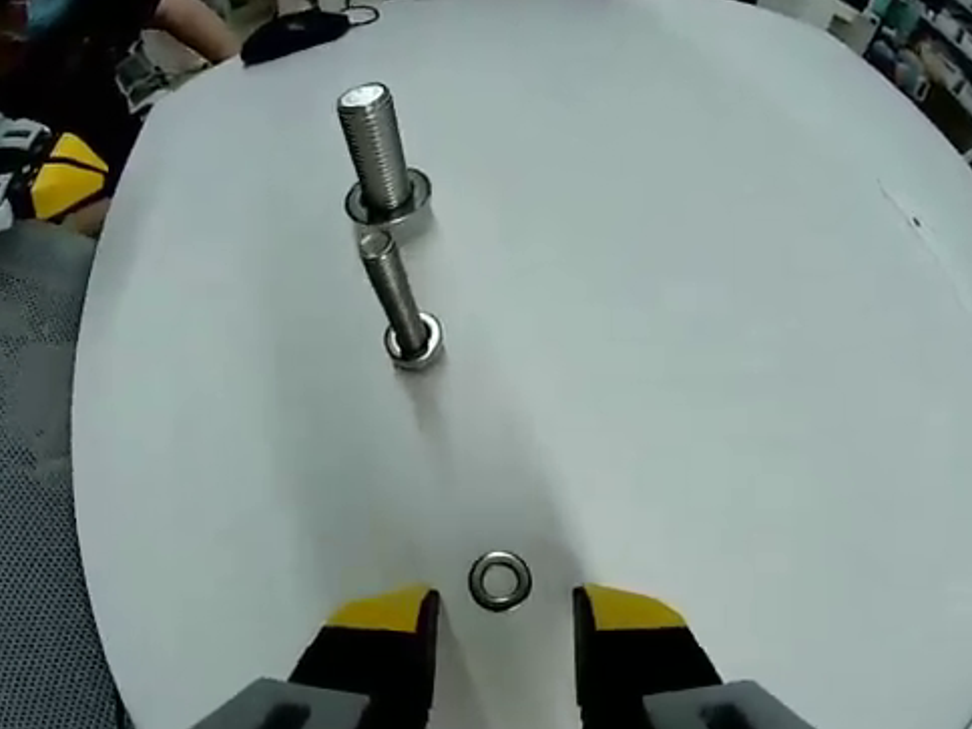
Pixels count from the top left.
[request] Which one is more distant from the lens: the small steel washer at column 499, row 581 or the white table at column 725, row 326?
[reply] white table
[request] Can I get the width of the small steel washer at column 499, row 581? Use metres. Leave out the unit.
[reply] 0.019
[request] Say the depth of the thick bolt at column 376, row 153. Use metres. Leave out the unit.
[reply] 0.126
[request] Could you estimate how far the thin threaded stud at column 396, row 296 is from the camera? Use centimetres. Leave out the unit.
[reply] 10.6
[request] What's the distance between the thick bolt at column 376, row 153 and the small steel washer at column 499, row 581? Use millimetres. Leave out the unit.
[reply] 146
